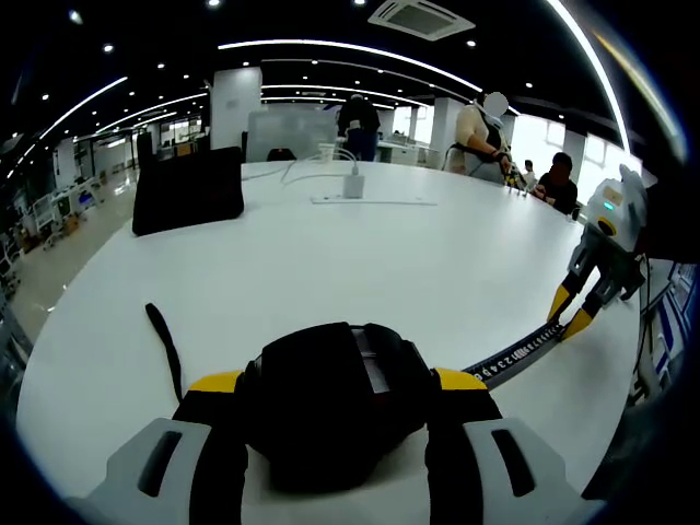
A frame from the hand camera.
Q1. Let me check the distance from the surface at (241,295) to the black tape measure case located at (334,394).
A1. 18.2 centimeters

Q2. How far away from the viewer does the surface at (474,212) sit?
A2. 54.5 centimeters

Q3. hey which is further back, the surface at (514,375) or the black tape measure case located at (334,394)
A3. The surface at (514,375)

Q4. I want to know how far the surface at (269,119) is from the camera.
A4. 97.1 centimeters

